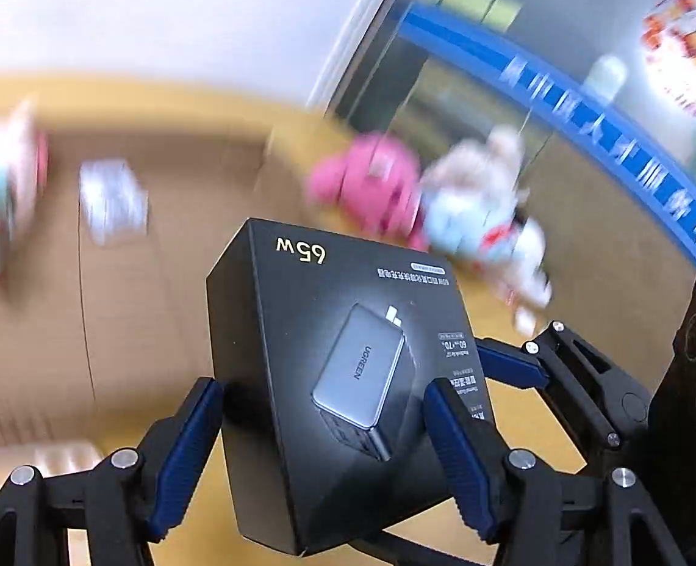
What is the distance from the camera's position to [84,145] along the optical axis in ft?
1.10

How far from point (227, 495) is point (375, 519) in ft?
0.59

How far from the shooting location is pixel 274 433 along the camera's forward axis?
93 millimetres

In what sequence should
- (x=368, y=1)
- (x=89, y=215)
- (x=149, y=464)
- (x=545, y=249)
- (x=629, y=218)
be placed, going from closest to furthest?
1. (x=149, y=464)
2. (x=89, y=215)
3. (x=629, y=218)
4. (x=545, y=249)
5. (x=368, y=1)

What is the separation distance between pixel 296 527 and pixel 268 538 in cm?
1.8

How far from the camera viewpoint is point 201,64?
0.75 meters

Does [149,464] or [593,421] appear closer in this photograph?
[149,464]

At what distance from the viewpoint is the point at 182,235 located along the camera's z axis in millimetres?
382

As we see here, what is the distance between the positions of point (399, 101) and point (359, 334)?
3.275ft

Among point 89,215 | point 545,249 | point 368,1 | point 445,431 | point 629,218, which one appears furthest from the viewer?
point 368,1

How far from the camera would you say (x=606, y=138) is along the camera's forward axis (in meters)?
0.59

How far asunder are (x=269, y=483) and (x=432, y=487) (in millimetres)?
55

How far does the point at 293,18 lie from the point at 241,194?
24.44 inches

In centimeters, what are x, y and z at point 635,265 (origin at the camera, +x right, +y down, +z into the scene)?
(57.2, -3.3, 58.1)

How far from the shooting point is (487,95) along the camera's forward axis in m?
0.77

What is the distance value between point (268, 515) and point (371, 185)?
504 millimetres

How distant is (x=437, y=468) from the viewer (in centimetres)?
11.5

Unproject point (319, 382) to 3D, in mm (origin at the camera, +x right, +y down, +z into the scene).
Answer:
(-8, 28, 104)

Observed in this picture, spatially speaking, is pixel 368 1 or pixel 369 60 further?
pixel 369 60

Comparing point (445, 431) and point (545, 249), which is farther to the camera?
point (545, 249)

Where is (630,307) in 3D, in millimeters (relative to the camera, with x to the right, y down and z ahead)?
(569, 49, 595)

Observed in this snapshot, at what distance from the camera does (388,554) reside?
0.10 metres

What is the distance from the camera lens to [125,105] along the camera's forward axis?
1.814ft
